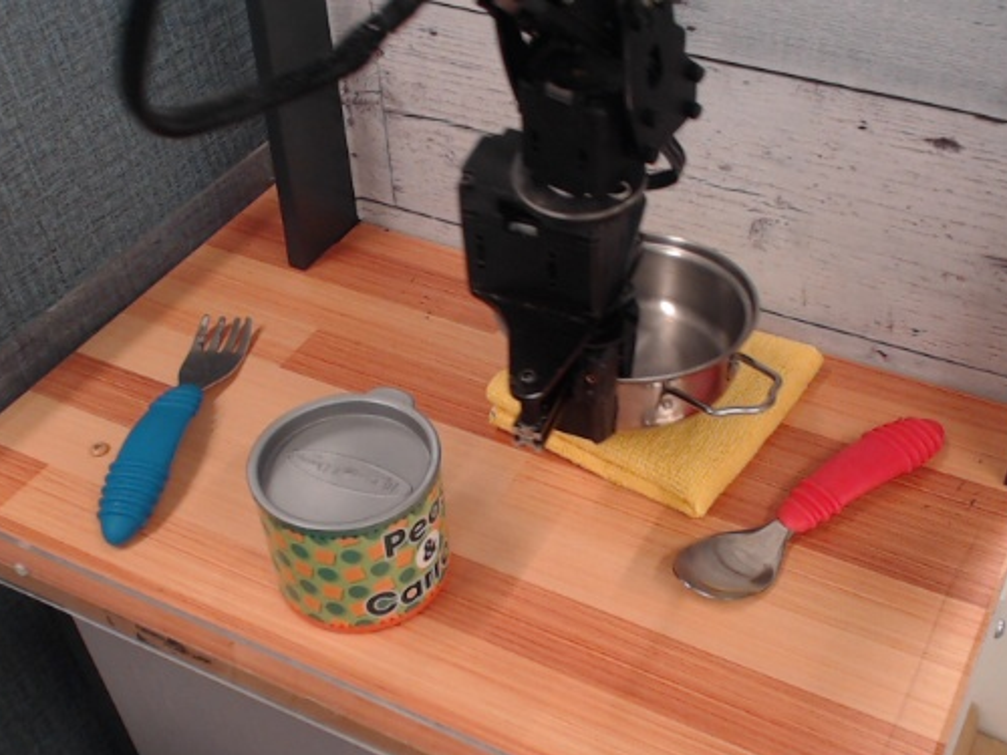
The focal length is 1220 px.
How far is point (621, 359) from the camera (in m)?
0.43
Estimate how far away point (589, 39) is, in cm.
30.2
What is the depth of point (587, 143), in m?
0.34
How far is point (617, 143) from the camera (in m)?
0.35
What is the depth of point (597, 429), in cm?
43.0
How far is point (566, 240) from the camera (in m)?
0.37
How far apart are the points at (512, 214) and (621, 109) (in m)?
0.05
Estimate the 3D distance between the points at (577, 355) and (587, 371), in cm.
0.7
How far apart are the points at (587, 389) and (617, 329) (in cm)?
2.6
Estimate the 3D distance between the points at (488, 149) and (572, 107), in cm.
4.8
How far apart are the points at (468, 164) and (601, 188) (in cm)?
4.6
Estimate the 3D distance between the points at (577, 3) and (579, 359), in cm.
13.3
